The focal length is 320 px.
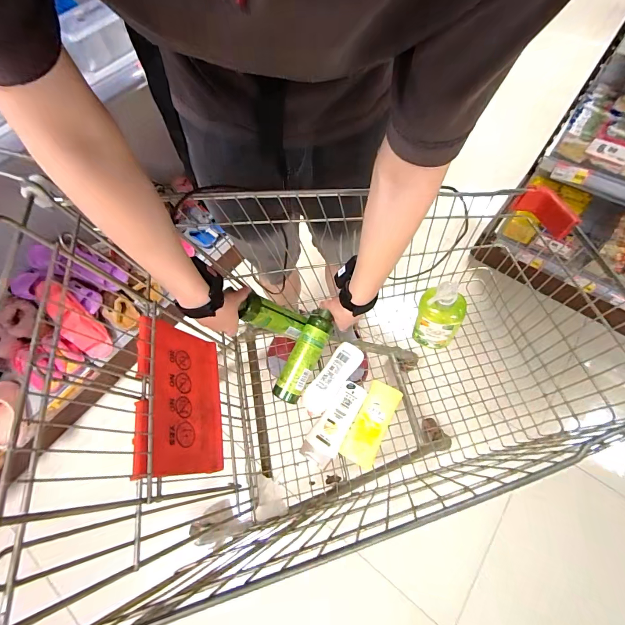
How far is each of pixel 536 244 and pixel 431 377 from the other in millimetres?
820

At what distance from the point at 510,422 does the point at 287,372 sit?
438 mm

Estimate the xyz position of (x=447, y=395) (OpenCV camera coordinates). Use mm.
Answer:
(273, 168, 646)

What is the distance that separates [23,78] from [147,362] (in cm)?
32.4

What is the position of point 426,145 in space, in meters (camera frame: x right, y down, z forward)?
(0.103, -0.150, 0.286)

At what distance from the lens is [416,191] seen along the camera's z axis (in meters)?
0.330

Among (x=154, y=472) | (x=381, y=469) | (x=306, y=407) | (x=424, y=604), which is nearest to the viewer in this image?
(x=154, y=472)

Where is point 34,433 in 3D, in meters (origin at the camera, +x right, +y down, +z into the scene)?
(-0.759, 0.330, 0.870)

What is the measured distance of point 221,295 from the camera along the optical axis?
1.606 ft

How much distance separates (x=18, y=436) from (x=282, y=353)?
0.794 metres

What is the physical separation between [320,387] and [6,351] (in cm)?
98.0

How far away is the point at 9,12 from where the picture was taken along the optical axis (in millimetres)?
207

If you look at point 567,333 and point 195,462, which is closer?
point 195,462

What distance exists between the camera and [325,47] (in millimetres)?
241

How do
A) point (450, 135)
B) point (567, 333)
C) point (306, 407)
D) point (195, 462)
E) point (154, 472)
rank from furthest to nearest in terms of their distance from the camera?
point (306, 407) → point (567, 333) → point (195, 462) → point (154, 472) → point (450, 135)

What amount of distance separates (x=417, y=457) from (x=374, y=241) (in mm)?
430

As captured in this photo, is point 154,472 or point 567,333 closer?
point 154,472

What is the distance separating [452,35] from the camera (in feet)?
0.725

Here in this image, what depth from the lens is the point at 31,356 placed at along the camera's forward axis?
98.0 centimetres

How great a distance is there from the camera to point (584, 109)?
35.25 inches

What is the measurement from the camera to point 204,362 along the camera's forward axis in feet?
1.822

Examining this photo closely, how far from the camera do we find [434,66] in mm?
237

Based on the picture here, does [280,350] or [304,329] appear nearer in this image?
[304,329]
